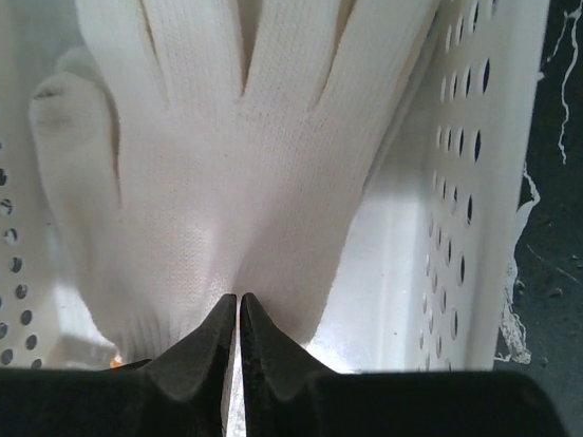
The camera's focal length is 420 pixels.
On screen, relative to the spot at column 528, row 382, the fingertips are higher.
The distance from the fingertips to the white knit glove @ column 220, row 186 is 4.5 centimeters.
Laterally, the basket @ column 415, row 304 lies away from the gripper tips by 7.4 centimeters right.
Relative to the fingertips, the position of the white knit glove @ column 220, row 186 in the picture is higher.
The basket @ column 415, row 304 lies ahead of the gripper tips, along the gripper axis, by 1.3 centimeters.
